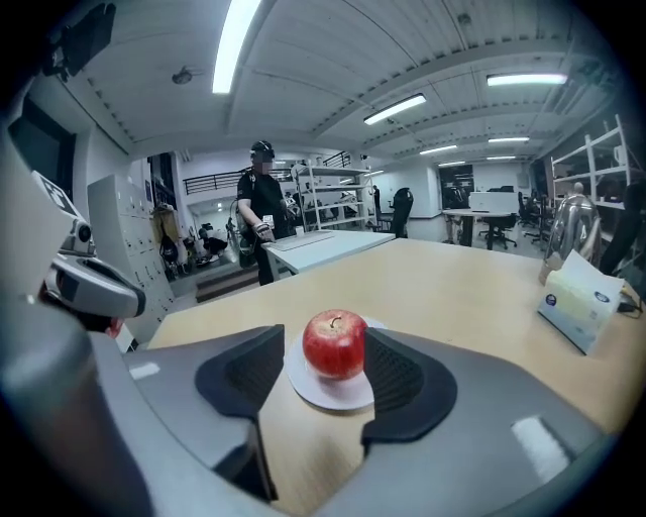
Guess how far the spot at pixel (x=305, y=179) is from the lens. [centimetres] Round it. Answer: about 325 centimetres
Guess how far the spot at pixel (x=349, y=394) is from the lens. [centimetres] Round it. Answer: about 13 centimetres
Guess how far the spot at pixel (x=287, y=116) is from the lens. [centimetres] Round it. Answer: about 227 centimetres
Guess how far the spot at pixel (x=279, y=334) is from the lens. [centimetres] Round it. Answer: about 9 centimetres
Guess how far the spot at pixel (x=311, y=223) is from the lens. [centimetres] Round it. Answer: about 351 centimetres
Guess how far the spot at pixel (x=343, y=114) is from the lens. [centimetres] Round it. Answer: about 228 centimetres
